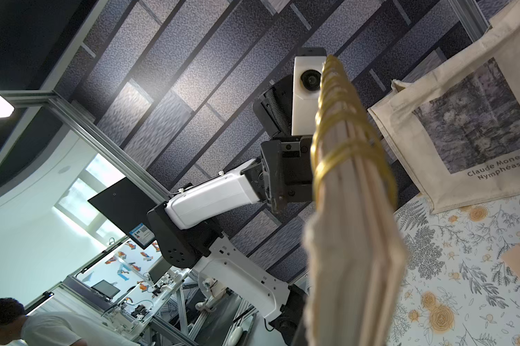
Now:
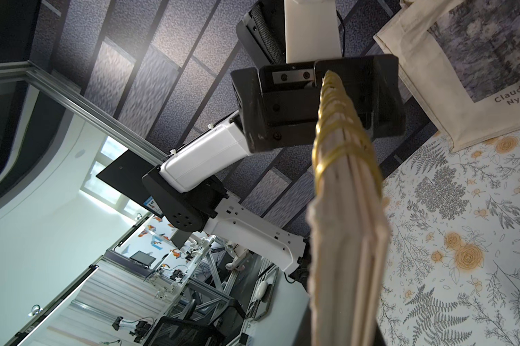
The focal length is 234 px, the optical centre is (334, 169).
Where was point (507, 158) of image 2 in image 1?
[478, 226]
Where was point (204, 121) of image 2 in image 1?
[206, 160]
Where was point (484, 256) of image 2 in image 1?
[455, 319]
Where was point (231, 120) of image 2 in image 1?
[242, 172]
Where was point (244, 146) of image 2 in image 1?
[251, 196]
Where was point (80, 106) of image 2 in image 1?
[89, 133]
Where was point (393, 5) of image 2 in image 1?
[386, 82]
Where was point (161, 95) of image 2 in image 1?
[171, 132]
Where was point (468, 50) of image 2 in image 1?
[445, 132]
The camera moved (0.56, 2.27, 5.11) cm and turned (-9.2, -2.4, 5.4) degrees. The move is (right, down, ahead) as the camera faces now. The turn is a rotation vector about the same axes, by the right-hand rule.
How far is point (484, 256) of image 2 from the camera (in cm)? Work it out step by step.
Match in image 1: (455, 319)
Lens distortion: small, but non-square pixels can throw off triangulation
Estimated depth ≈ 35.6 cm
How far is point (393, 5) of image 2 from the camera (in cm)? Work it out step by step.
Match in image 1: (386, 82)
Lens distortion: small, but non-square pixels can throw off triangulation
Estimated depth ≈ 56.7 cm
